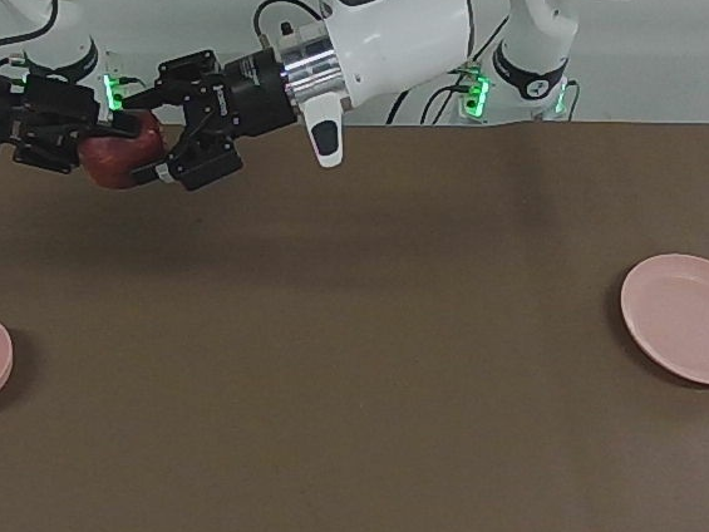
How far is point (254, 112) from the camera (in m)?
0.70
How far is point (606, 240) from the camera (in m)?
1.11
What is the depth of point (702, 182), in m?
1.18
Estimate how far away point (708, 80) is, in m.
2.01
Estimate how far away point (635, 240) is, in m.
1.11
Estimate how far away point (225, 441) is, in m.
0.92
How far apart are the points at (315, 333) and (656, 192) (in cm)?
57.7
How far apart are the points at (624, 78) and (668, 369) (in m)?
1.26
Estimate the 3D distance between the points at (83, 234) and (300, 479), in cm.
47.6
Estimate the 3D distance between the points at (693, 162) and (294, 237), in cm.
64.2
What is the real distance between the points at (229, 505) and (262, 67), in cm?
49.1
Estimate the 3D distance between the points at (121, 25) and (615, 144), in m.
1.17
